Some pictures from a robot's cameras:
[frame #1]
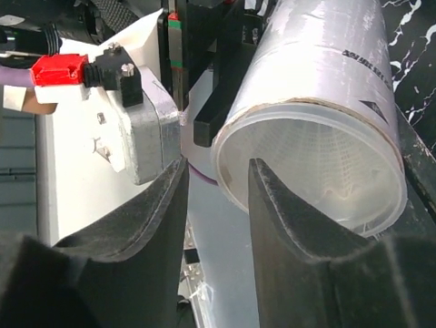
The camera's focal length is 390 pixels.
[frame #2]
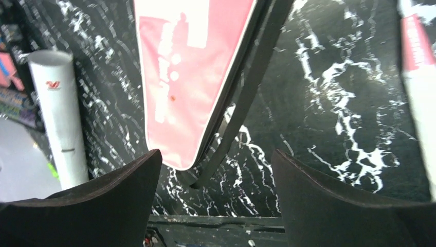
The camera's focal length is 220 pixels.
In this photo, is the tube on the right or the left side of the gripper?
Left
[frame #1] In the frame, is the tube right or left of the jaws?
Right
